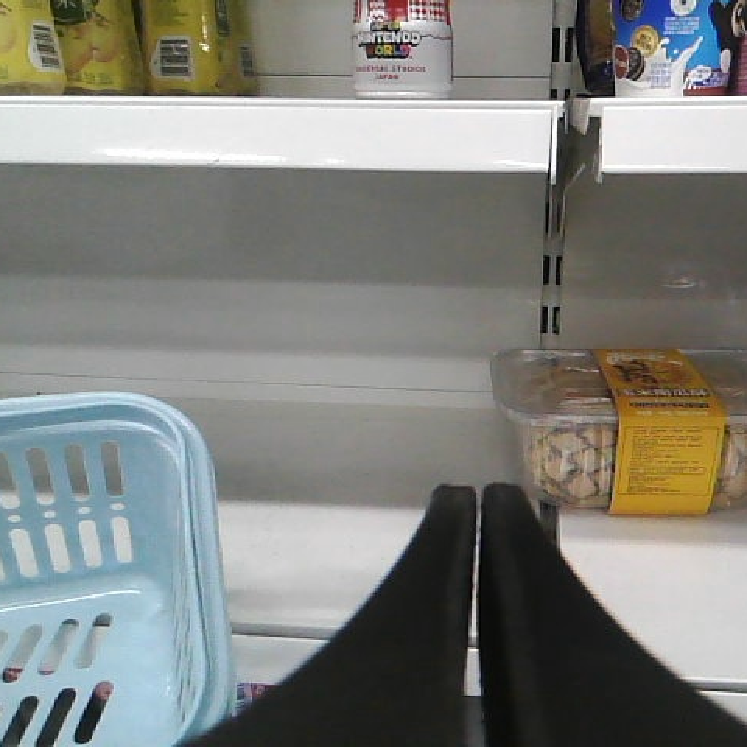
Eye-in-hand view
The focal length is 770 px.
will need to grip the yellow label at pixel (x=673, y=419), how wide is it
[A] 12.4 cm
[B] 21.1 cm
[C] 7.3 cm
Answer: C
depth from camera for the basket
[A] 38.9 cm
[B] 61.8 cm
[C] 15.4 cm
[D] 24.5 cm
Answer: A
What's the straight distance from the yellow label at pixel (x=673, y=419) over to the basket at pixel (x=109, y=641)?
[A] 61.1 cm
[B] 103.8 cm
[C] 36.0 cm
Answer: C
